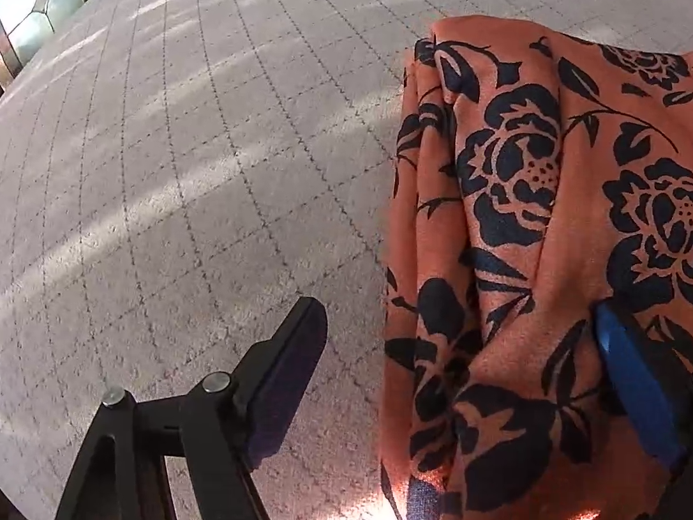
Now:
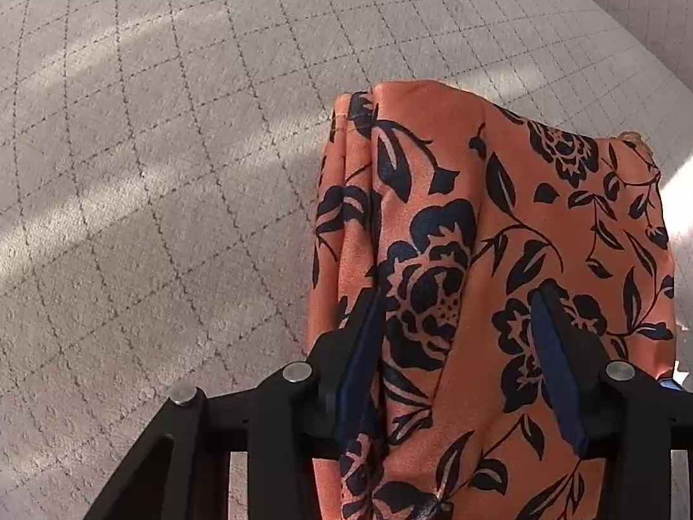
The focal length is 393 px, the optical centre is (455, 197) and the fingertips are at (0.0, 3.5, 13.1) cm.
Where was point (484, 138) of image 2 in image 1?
[547, 45]
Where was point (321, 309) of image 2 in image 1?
[400, 215]
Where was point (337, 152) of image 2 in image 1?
[410, 91]
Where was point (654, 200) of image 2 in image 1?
out of view
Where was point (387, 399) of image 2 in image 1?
[479, 291]
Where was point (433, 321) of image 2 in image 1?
[525, 186]
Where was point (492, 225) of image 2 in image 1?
[576, 106]
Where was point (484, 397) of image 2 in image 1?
[598, 278]
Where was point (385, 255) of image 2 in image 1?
[463, 145]
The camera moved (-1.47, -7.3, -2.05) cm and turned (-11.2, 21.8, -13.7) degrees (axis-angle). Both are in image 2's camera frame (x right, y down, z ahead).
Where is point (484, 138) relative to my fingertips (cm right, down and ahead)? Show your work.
In image 1: (547, 45)
Lens distortion: small
Without the rotation = (547, 45) rotated by (11.2, -21.8, 13.7) degrees = (443, -34)
Parallax in y = -34 - 138 = -172 px
Pixels from centre = -34 - 197 = -231 px
Depth = (focal length * move down - pixels from centre * move ahead) / parallax = (393 * (-7.3) - (-231) * (-2.05)) / (-172) = (-2868.9 - 473.55) / (-172) = -3342.45 / (-172) = 19.4 cm
Right of the camera = (x - centre x) * depth / focal length = (484 - 455) * 19.4 / 393 = 1.4 cm
Down from the camera = (y - centre y) * depth / focal length = (138 - 197) * 19.4 / 393 = -2.9 cm
From the fingertips = (right, down, depth) - fingertips = (1.4, -2.9, 19.4) - (0.0, 3.5, 13.1) = (1.4, -6.4, 6.3) cm
Is that point where the fingertips would close? no
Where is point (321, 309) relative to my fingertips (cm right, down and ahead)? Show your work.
In image 1: (400, 215)
Lens distortion: small
Without the rotation = (400, 215) rotated by (11.2, -21.8, 13.7) degrees = (236, 99)
Parallax in y = 99 - 309 = -210 px
Pixels from centre = 99 - 197 = -98 px
Depth = (focal length * move down - pixels from centre * move ahead) / parallax = (393 * (-7.3) - (-98) * (-2.05)) / (-210) = (-2868.9 - 200.9) / (-210) = -3069.8 / (-210) = 14.6 cm
Right of the camera ≈ -5.3 cm
Down from the camera ≈ 4.5 cm
From the fingertips = (right, down, depth) - fingertips = (-5.3, 4.5, 14.6) - (0.0, 3.5, 13.1) = (-5.3, 1.0, 1.5) cm
Is that point where the fingertips would close? no
